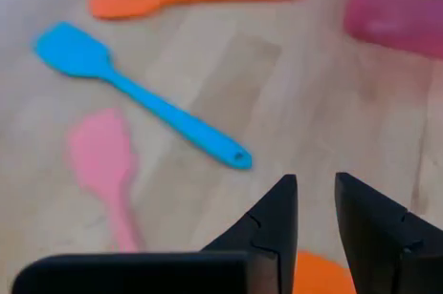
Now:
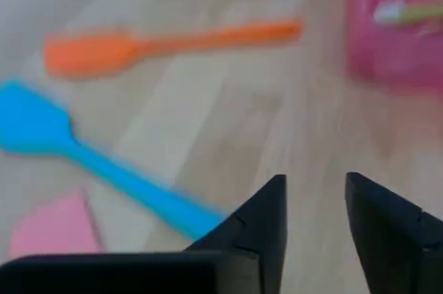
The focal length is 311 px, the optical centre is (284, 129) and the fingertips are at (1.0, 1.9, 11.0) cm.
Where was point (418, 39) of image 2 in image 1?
out of view
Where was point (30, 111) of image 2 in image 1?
[78, 45]
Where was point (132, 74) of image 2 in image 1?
[158, 21]
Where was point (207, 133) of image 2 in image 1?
[217, 73]
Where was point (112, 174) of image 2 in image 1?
[141, 96]
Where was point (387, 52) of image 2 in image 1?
[382, 11]
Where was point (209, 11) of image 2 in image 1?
out of view
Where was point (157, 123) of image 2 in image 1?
[177, 62]
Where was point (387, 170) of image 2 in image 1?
[367, 115]
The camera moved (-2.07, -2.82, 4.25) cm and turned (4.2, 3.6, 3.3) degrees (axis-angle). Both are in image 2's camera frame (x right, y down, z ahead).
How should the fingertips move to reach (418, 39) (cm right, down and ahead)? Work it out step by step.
Match in image 1: out of view, so can't triangulate
Estimated depth ≈ 24.9 cm
Right of the camera = (x - centre x) · depth / focal length = (418 - 284) · 24.9 / 311 = 10.7 cm
Down from the camera = (y - centre y) · depth / focal length = (39 - 129) · 24.9 / 311 = -7.2 cm
Offset = (right, down, depth) - fingertips = (10.7, -7.2, 24.9) - (1.0, 1.9, 11.0) = (9.7, -9.1, 13.9) cm
Would closing now pinch that exact spot? no
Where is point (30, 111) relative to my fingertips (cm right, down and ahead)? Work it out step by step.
Match in image 1: (78, 45)
Lens distortion: small
With the camera's turn undone = (78, 45) rotated by (-4.2, -3.6, -3.3) degrees = (48, 79)
Parallax in y = 79 - 111 = -32 px
Pixels from centre = 79 - 129 = -50 px
Depth = (focal length · move down - pixels from centre · move ahead) / parallax = (311 · (-2.82) - (-50) · 4.25) / (-32) = (-877.02 - (-212.5)) / (-32) = -664.52 / (-32) = 20.8 cm
Right of the camera ≈ -17.3 cm
Down from the camera ≈ -1.3 cm
Offset = (right, down, depth) - fingertips = (-17.3, -1.3, 20.8) - (1.0, 1.9, 11.0) = (-18.3, -3.2, 9.8) cm
Would closing now pinch that exact spot? no
